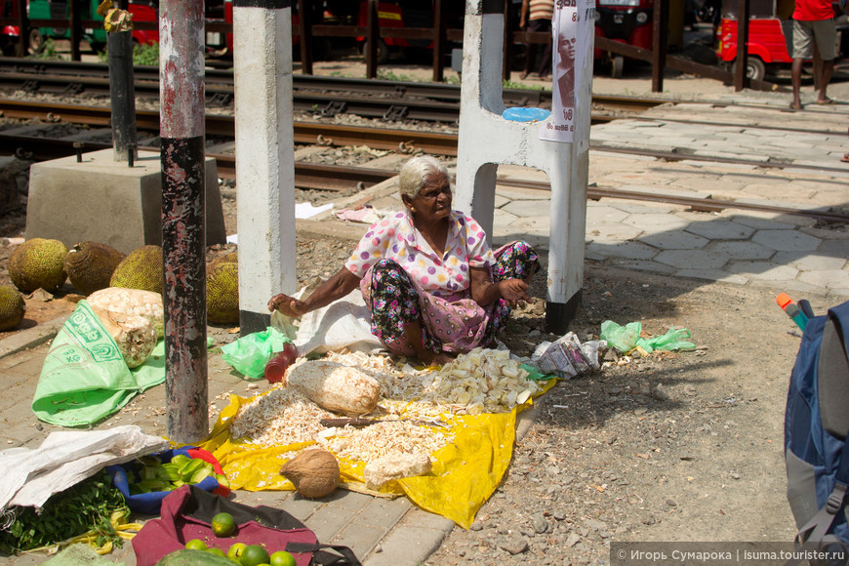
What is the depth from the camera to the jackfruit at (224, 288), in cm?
507.8
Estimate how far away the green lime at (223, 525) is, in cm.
291.0
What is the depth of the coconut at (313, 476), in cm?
324.8
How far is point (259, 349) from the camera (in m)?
4.42
